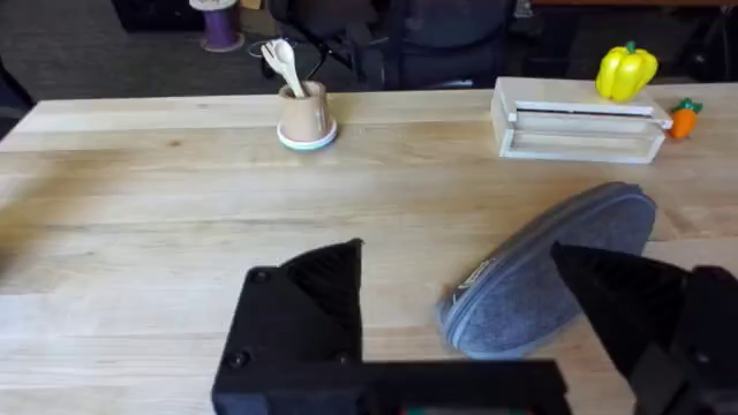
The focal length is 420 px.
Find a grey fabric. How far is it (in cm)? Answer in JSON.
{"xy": [511, 306], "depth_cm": 32.3}
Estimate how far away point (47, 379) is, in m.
0.344
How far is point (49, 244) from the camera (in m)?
0.432
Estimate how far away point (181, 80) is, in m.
2.040
